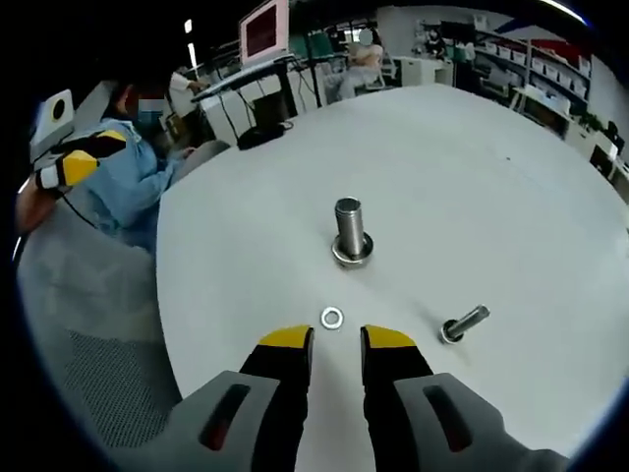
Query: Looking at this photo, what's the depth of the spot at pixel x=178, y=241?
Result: I'd estimate 0.253 m.
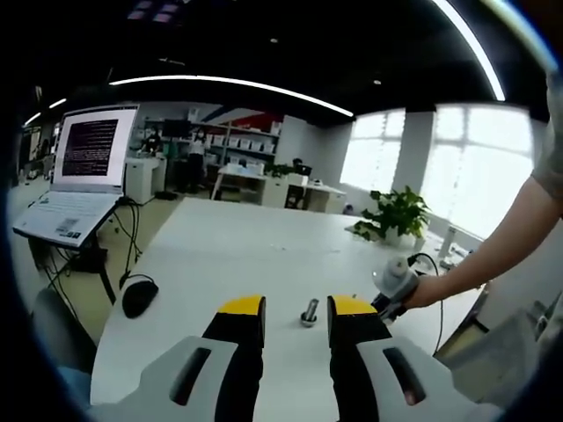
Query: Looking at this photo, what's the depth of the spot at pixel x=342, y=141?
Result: I'd estimate 4.560 m.
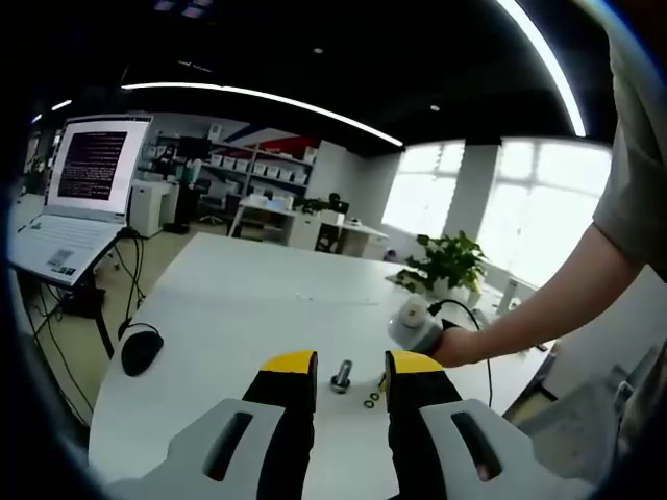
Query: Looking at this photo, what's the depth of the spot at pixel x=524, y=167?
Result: I'd estimate 1.946 m.
